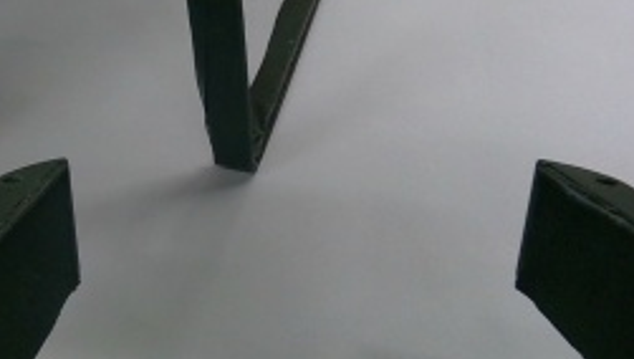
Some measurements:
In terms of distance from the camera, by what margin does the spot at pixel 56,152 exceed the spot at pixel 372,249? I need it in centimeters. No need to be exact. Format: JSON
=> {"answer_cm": 2}
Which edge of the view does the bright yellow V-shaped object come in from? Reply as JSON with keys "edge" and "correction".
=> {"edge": "top", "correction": "The V-shaped object is dark, nearly black, not bright yellow."}
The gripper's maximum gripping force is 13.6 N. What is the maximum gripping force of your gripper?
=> 13.6 N
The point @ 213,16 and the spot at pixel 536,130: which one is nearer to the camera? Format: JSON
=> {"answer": "point @ 213,16"}
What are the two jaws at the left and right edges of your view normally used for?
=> Gripping and holding objects
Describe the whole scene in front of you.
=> I'm looking at a plain, pale grey surface with soft shadows on it. A dark, V-shaped object with two slanting bars comes in from the top edge, left of centre. My two dark gripper jaws show at the left and right edges, with nothing between them.
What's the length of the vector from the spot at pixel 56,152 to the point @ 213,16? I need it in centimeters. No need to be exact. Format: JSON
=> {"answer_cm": 9}
